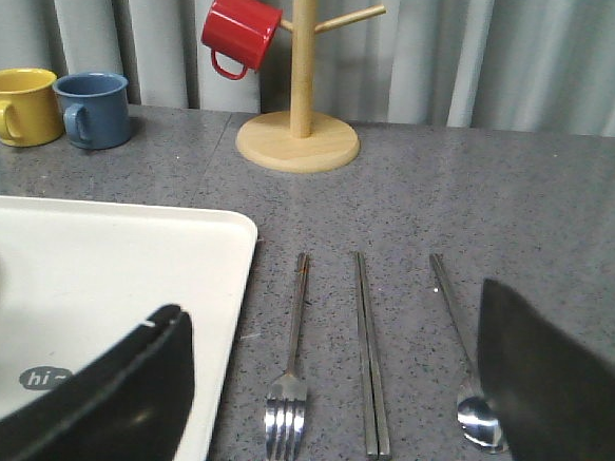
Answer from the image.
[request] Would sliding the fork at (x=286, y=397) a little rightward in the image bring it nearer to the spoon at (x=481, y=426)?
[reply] yes
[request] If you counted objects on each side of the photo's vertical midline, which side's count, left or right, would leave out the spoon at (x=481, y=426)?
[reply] left
